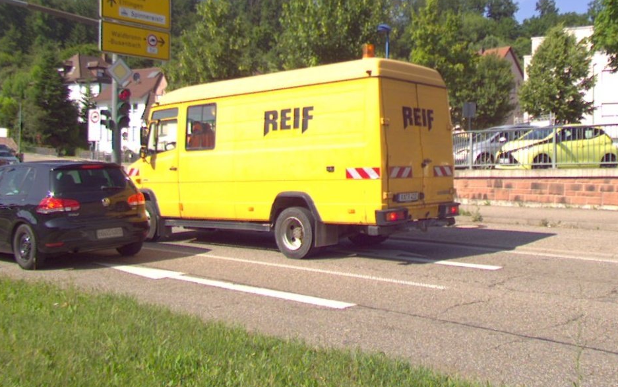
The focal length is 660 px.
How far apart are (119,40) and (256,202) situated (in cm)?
1105

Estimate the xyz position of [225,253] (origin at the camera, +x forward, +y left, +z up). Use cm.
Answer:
(1045, 127, -89)

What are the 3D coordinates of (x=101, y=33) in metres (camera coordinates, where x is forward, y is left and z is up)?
(18.82, 5.86, 4.43)

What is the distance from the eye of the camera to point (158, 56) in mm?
20117

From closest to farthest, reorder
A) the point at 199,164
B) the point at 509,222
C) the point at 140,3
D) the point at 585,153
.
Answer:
1. the point at 199,164
2. the point at 509,222
3. the point at 585,153
4. the point at 140,3

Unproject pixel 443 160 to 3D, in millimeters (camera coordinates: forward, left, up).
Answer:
(9687, -2018, 487)

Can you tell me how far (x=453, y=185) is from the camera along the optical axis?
32.6 ft

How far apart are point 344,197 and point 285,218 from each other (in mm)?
1073

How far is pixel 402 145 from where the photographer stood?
8840mm

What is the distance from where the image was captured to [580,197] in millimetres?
15143

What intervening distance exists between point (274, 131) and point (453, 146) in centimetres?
274

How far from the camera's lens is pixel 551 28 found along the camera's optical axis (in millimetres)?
38668

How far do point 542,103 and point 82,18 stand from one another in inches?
1102

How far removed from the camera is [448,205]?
9660mm

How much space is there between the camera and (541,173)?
51.5 ft

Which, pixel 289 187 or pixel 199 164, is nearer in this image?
pixel 289 187

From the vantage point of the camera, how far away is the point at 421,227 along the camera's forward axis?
933cm

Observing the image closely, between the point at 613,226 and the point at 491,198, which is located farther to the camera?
the point at 491,198

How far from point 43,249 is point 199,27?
2520cm

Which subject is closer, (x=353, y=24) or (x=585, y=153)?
(x=585, y=153)

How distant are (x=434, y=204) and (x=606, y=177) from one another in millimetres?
7188

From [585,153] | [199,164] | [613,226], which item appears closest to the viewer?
[199,164]

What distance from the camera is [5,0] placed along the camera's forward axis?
56.7 ft
